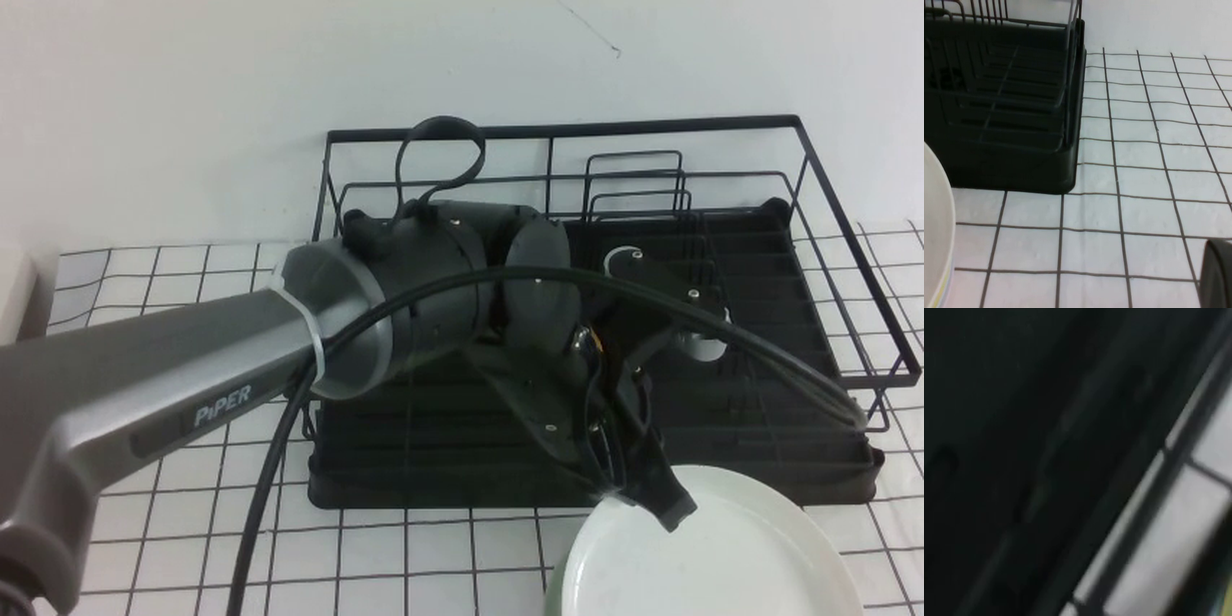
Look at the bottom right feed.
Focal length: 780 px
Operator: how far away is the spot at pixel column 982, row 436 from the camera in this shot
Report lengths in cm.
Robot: 21.1
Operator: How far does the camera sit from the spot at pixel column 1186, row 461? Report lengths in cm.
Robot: 21.9
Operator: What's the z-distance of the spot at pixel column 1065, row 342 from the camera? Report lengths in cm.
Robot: 21.8
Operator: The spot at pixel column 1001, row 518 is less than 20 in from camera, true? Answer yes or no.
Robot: Yes.
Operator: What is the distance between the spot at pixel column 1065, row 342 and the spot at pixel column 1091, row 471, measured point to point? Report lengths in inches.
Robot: 1.4
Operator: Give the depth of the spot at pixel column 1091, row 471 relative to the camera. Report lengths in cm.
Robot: 21.4
